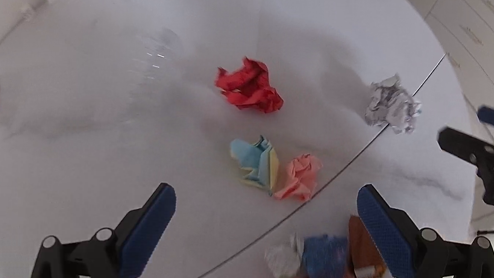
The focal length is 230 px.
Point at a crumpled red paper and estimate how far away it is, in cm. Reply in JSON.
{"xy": [249, 86], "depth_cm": 20.1}
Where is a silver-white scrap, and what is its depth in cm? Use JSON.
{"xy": [282, 260], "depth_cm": 14.9}
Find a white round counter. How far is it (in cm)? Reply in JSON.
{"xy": [86, 166], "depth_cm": 18.9}
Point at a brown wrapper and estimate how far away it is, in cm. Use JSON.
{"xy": [360, 246], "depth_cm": 17.1}
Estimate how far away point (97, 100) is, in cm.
22.4
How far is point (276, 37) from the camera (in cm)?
28.8
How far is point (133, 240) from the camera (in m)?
0.065
